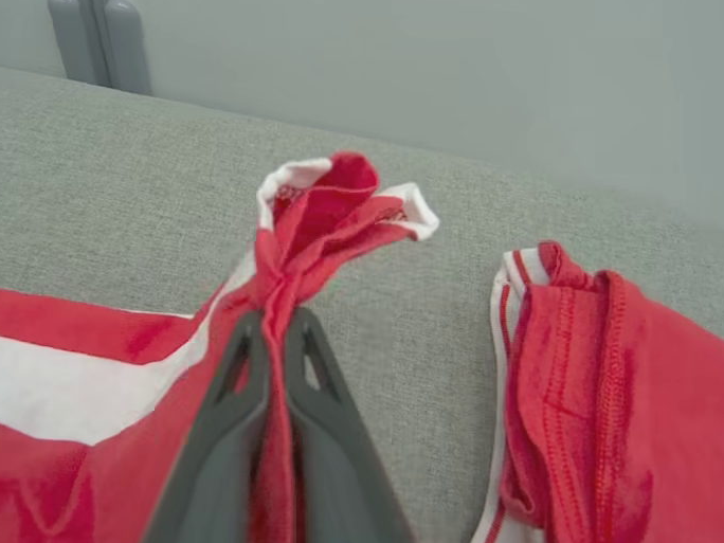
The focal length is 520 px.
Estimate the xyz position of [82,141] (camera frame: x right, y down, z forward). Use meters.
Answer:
(-0.156, -0.074, 0.271)

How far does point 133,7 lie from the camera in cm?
55.3

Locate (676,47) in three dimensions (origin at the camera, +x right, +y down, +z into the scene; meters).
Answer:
(0.303, -0.219, 0.575)

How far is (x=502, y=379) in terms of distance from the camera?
25.0cm

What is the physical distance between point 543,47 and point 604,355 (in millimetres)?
455

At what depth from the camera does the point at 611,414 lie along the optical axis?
8.27 inches

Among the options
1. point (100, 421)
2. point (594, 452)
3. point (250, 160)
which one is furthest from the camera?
point (250, 160)

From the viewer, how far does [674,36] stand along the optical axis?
56.6 cm

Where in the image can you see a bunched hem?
(341, 199)

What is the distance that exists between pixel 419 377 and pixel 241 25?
0.487m

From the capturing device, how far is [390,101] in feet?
2.121

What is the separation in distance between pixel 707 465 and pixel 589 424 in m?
0.041

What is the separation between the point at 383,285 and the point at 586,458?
0.109m

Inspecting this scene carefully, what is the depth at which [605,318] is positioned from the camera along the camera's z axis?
0.229 m

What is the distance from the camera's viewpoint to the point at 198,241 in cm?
24.9

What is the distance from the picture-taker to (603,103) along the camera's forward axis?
0.636m

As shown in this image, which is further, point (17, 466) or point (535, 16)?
point (535, 16)
